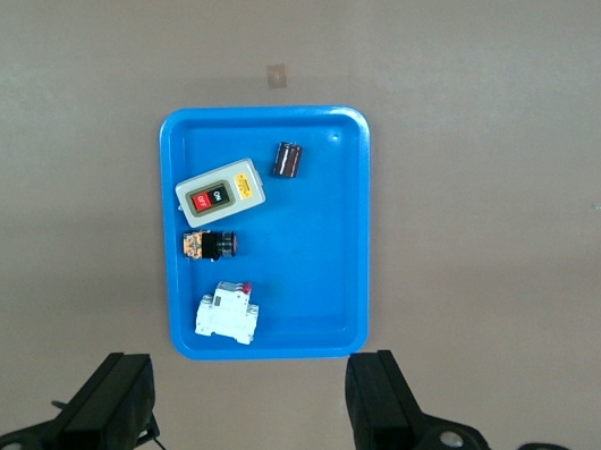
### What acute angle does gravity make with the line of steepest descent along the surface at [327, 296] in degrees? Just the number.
89

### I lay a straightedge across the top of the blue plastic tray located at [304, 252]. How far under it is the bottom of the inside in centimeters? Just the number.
3.1

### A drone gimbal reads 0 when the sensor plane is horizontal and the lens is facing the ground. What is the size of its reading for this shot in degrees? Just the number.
11

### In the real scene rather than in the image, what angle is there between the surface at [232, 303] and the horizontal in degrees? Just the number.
6

